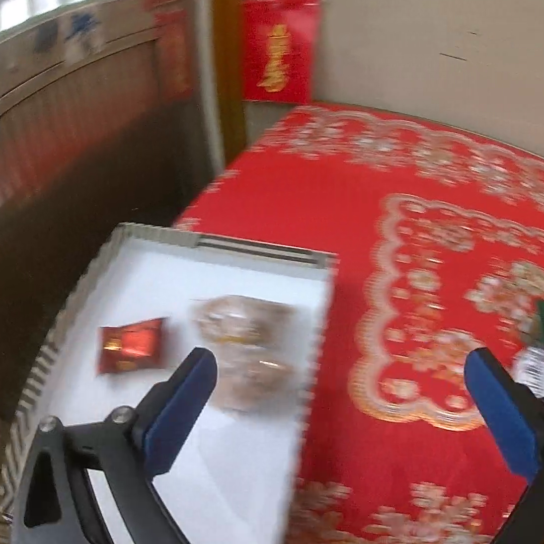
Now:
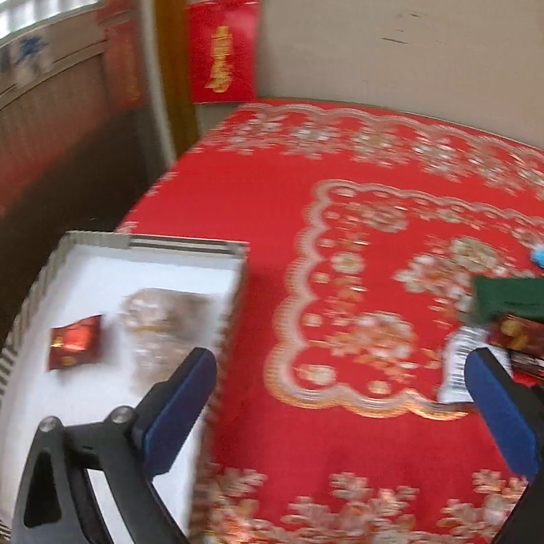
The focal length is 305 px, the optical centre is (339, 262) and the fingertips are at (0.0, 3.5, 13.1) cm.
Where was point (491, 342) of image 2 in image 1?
out of view
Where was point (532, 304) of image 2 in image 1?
out of view
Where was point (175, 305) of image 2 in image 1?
[262, 315]
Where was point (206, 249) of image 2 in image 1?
[287, 256]
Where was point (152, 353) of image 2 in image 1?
[240, 366]
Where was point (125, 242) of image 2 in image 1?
[192, 241]
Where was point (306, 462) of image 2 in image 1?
[389, 473]
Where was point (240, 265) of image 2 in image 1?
[331, 276]
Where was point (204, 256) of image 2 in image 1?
[283, 263]
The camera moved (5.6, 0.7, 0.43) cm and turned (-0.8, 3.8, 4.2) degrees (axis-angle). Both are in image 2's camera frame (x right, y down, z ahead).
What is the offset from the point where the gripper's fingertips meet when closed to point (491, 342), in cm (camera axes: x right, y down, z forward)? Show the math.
In image 1: out of view, so can't triangulate
Depth by eye ≈ 21.8 cm
Right of the camera ≈ 12.3 cm
Down from the camera ≈ 6.4 cm
From the fingertips = (right, down, depth) - fingertips = (12.3, 6.4, 21.8) - (0.0, 3.5, 13.1) = (12.3, 2.9, 8.7) cm
If I closed now, would that point be between the fingertips? no
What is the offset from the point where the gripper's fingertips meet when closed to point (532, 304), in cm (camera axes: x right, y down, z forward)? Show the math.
In image 1: out of view, so can't triangulate
Depth by eye ≈ 22.4 cm
Right of the camera ≈ 16.8 cm
Down from the camera ≈ 3.6 cm
From the fingertips = (right, down, depth) - fingertips = (16.8, 3.6, 22.4) - (0.0, 3.5, 13.1) = (16.8, 0.1, 9.3) cm
If I closed now, would that point be between the fingertips? no
